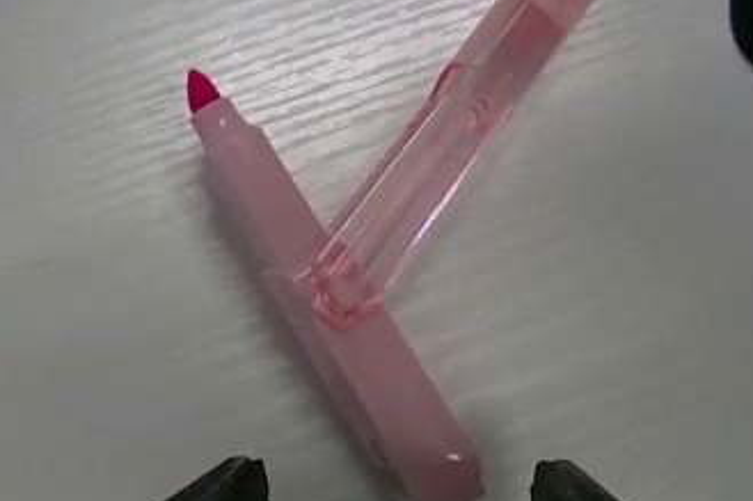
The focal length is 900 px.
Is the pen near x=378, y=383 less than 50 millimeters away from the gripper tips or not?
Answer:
yes
